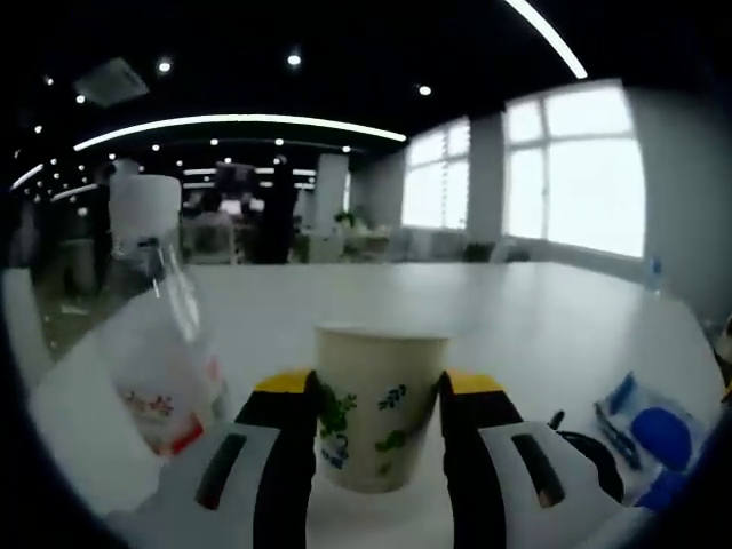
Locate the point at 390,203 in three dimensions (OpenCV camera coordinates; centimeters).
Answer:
(29.5, -133.9, 489.6)

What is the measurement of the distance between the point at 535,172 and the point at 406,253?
1.782 m

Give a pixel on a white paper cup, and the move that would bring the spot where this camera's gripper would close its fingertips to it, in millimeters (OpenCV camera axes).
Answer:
(379, 412), offset (4, 7, -40)

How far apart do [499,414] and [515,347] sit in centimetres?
30.1

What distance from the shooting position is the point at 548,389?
7.72 inches

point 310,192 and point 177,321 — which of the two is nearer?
point 177,321

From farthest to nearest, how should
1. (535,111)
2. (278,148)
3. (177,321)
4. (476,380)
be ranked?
(278,148), (535,111), (476,380), (177,321)

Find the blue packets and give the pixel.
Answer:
(646, 435)

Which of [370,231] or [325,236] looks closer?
[325,236]

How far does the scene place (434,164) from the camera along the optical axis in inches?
145.60

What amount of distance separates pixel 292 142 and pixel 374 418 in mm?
5483

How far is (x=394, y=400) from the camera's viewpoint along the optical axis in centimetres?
8.5

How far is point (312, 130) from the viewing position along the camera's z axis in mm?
4168

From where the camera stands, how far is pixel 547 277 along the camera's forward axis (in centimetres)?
89.5

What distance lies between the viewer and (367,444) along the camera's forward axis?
0.085 meters

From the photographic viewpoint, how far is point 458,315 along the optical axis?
0.442 meters

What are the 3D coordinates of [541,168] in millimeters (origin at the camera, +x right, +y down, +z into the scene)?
(1800, -1080, 2038)

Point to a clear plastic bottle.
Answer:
(160, 343)

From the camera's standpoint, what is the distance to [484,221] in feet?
9.275

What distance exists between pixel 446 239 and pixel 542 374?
2327 mm
